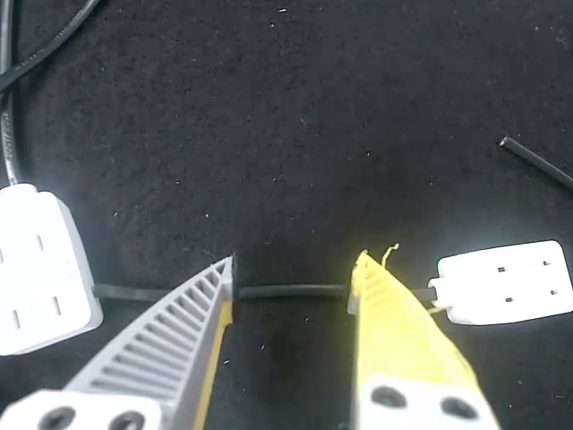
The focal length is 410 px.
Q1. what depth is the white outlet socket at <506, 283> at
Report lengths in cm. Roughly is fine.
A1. 16 cm.

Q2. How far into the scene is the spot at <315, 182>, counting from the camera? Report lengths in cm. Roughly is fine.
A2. 19 cm.

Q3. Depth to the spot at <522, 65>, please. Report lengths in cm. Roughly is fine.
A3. 23 cm.

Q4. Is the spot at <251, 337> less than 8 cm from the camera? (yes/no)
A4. No.

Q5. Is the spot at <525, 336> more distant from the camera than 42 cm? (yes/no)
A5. No.

